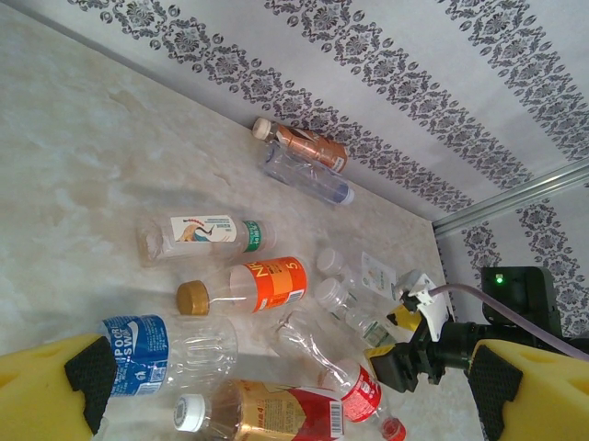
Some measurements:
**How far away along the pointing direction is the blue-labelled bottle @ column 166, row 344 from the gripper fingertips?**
16.1 centimetres.

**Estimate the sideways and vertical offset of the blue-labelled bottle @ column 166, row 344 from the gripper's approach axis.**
10.7 centimetres left, 15.7 centimetres down.

